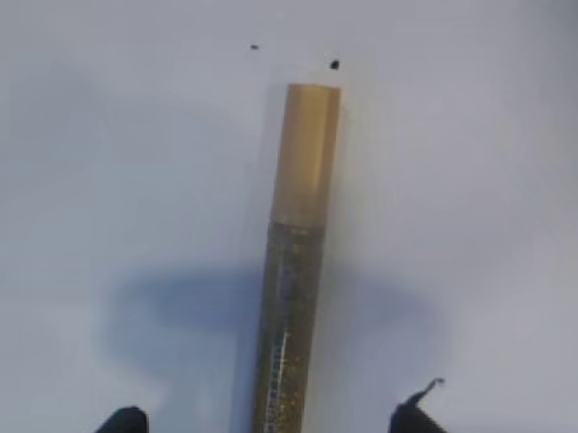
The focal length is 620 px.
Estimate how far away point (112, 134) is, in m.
0.161
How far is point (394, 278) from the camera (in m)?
0.158
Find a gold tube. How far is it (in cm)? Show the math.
Location: (311, 111)
Edge pixels: (259, 318), (312, 325)
Size in the image = sqrt((312 - 259)**2 + (325 - 318)**2) = 53 px
True size ~ 1.3 cm
Depth = focal length * true size / size in the image = 620 * 1.3 / 53 = 15.2 cm
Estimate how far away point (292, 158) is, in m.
0.144
